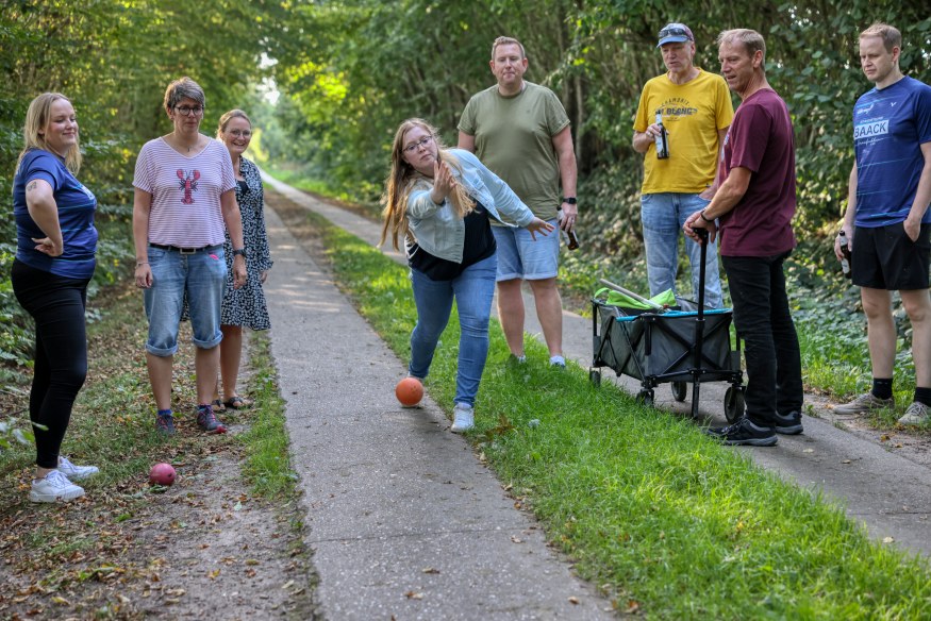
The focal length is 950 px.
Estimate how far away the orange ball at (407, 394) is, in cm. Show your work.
Opposite edges: (409, 376), (409, 407)
True size ≈ 19.4 cm
Size in the image = 407 - 376 = 31 px
Distance = focal length · true size / size in the image = 950 · 19.4 / 31 = 594.5 cm
